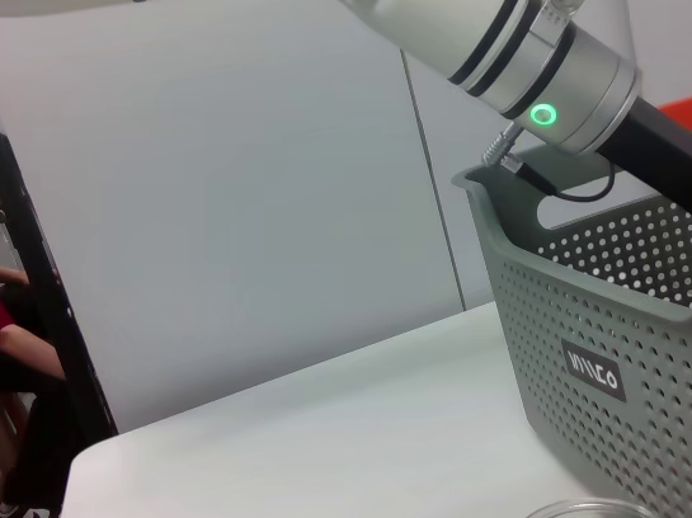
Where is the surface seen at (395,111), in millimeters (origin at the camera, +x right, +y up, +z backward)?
(51, 152, -787)

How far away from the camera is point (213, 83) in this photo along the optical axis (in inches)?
29.39

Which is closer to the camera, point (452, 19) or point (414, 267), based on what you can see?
point (452, 19)

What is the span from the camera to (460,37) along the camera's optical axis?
1.200 ft

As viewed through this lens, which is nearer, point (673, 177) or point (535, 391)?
point (673, 177)

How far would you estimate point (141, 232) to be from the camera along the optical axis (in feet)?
2.51

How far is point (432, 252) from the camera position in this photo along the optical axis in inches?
32.55

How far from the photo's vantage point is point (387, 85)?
2.560 ft

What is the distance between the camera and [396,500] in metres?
0.52

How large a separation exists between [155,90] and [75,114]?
77 millimetres

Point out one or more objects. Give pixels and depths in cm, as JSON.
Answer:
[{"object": "bin", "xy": [625, 321], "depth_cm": 35.7}]

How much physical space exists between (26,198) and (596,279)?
1.869ft

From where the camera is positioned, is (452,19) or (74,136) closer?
(452,19)

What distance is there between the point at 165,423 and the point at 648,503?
0.49 metres

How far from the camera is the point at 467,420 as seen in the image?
0.59 meters

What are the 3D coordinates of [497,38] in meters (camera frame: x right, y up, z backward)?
(0.072, 0.105, -0.365)

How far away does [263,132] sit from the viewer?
2.511ft

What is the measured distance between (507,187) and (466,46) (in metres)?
0.20
